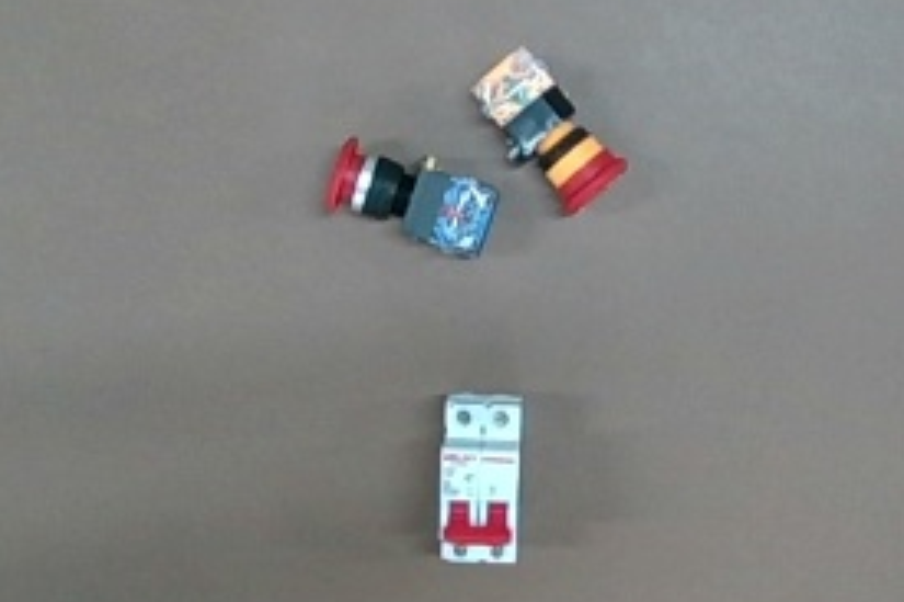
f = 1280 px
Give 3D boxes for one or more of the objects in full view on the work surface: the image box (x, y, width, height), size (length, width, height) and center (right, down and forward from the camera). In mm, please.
1. small toy figure: [437, 395, 86, 168]; [73, 36, 68]; [15, 81, 608] mm

